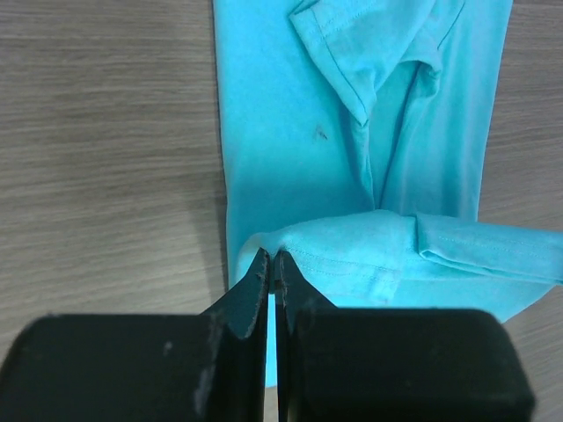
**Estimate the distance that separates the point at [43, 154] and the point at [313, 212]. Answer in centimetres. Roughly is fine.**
16

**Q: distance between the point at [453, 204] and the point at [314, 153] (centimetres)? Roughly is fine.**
13

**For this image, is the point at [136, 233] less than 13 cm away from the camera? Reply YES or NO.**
NO

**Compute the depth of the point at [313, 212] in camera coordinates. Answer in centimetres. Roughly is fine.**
23

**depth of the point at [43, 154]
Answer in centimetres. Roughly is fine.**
18

